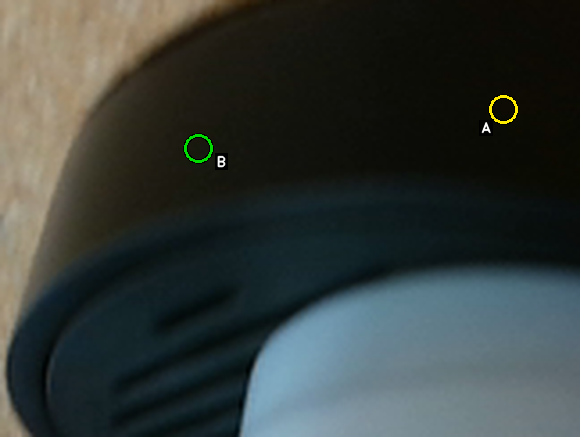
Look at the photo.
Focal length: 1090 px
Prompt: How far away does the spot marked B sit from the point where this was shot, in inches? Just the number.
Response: 4.5

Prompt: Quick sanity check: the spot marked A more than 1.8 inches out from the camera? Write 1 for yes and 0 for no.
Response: 1

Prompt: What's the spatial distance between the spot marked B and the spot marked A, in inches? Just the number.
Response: 1.3

